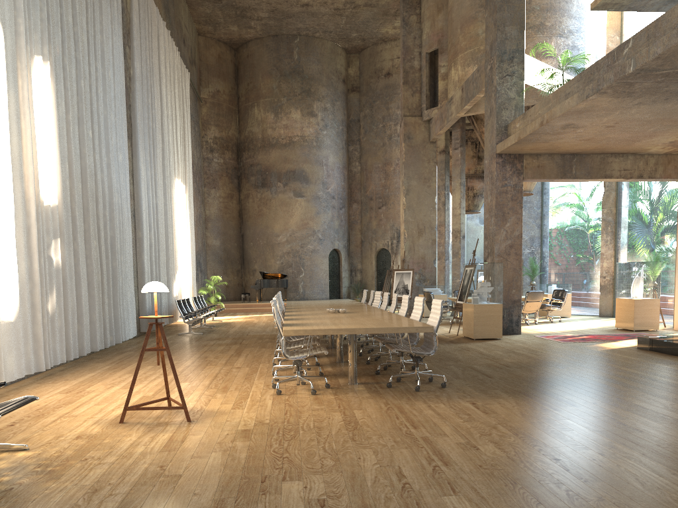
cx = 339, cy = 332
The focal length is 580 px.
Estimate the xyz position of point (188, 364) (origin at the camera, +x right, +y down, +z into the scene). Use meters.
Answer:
(-2.33, 0.49, 9.00)

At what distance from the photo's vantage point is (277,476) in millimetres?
3805

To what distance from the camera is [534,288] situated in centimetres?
1863

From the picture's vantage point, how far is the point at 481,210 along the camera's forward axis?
27.9 metres

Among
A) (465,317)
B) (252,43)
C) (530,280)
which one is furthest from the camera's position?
(252,43)

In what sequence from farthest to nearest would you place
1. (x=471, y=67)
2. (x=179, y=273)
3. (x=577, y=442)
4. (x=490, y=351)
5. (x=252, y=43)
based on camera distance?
(x=252, y=43), (x=179, y=273), (x=471, y=67), (x=490, y=351), (x=577, y=442)

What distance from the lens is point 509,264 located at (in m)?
12.5

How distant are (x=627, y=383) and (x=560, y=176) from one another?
700 cm

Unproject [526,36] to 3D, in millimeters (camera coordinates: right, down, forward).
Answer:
(4787, -7598, 14893)

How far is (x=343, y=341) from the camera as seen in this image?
11.8 metres

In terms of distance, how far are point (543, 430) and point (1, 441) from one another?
4.46 metres

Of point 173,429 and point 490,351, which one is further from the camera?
point 490,351

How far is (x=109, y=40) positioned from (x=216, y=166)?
14.0m

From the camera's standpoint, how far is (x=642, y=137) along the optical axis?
11.0 m

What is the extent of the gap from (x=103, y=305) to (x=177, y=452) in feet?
23.4

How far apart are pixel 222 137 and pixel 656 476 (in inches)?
975

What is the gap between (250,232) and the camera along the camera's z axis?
26102mm

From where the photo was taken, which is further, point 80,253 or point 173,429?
point 80,253

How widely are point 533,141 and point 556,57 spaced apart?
5.30 m

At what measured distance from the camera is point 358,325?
21.0 ft

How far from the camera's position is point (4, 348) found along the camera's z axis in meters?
6.99

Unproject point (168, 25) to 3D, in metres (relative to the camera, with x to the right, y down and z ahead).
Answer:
(-5.32, -9.60, 18.16)

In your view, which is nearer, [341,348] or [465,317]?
[341,348]
